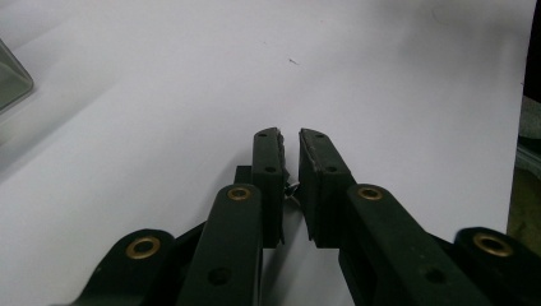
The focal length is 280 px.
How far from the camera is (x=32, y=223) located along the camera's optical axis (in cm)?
9.1

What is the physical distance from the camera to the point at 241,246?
0.176 feet

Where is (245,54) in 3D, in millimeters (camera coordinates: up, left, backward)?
(52, 13, -145)

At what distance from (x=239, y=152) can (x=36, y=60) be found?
10.1 cm

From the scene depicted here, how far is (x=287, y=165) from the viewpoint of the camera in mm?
107

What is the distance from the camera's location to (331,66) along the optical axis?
15.0 cm

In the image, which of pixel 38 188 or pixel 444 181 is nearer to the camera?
pixel 38 188

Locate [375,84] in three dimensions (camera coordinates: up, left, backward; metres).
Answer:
(0.037, -0.057, -0.149)

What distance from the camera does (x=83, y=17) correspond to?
0.14 m

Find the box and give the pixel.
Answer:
(10, 82)

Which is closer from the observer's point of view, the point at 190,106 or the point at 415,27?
the point at 190,106

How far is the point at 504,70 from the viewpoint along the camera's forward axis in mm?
174

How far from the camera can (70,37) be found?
0.434 ft

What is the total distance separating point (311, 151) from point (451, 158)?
3.37 inches

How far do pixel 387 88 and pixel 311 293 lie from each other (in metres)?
0.11

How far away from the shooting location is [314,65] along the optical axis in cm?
14.9

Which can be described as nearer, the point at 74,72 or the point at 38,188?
the point at 38,188

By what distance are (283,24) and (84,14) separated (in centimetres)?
10.5
